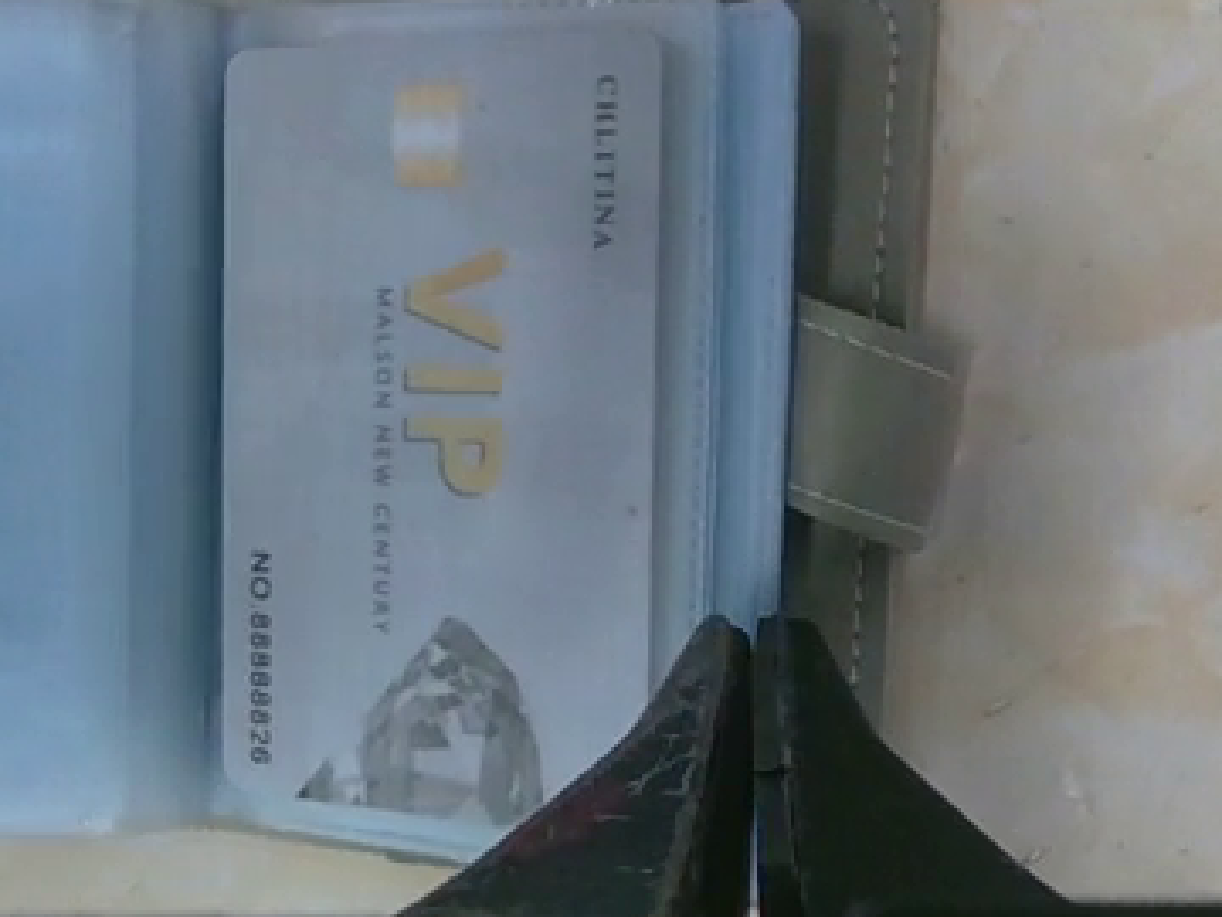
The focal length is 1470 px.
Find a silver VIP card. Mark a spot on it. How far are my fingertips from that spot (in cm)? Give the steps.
Where the fingertips would meet: pixel (762, 644), depth ≈ 14.9 cm
Silver VIP card: pixel (436, 151), depth ≈ 15.8 cm
Ahead = object depth - fingertip depth = 15.8 - 14.9 = 0.9 cm
Right of the fingertips ≈ -3.5 cm
Down from the fingertips ≈ -5.2 cm
Distance = √(ahead² + right² + down²) = √(0.9² + (-3.5)² + (-5.2)²) = 6.3 cm
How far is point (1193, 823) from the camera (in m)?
0.160
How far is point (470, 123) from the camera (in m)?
0.157
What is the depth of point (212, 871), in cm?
18.2
